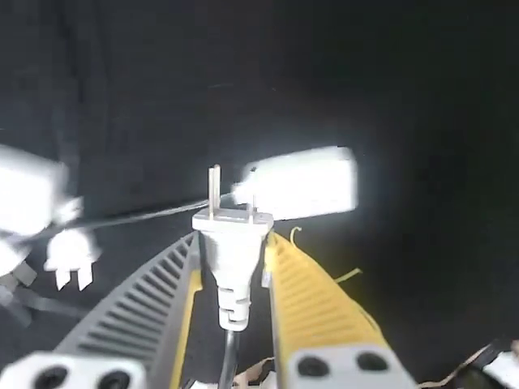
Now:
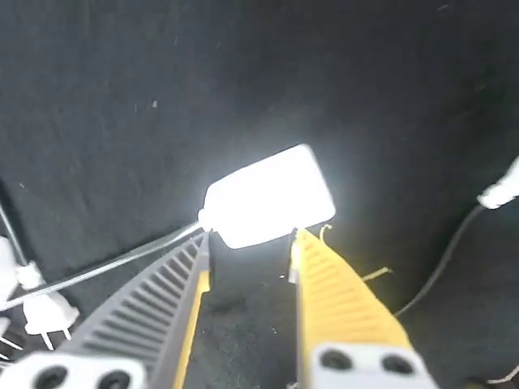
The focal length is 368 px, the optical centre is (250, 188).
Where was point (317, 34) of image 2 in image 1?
[370, 64]
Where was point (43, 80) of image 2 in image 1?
[142, 47]
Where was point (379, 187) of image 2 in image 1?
[385, 197]
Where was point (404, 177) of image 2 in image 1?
[405, 193]
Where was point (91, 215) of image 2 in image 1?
[143, 170]
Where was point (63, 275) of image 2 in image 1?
[100, 218]
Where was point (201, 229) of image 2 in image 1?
[234, 200]
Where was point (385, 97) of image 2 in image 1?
[408, 125]
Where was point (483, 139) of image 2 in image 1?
[472, 175]
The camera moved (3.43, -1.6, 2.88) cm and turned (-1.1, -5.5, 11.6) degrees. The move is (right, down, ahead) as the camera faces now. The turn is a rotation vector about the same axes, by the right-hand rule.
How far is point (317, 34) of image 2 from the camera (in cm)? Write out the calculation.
Same point in image 1: (370, 64)
Lens distortion: small
With the camera's turn undone = (370, 64) rotated by (1.1, 5.5, -11.6) degrees = (382, 26)
Parallax in x = 382 - 317 = 65 px
Pixels from centre = 382 - 250 = 132 px
Depth = (focal length * move right - pixels from centre * move ahead) / parallax = (368 * 3.43 - 132 * 2.88) / 65 = (1262.24 - 380.16) / 65 = 882.08 / 65 = 13.6 cm
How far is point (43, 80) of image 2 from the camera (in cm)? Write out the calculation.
Same point in image 1: (142, 47)
Lens distortion: small
With the camera's turn undone = (142, 47) rotated by (1.1, 5.5, -11.6) degrees = (153, 63)
Parallax in x = 153 - 43 = 110 px
Pixels from centre = 153 - 250 = -97 px
Depth = (focal length * move right - pixels from centre * move ahead) / parallax = (368 * 3.43 - (-97) * 2.88) / 110 = (1262.24 - (-279.36)) / 110 = 1541.6 / 110 = 14.0 cm
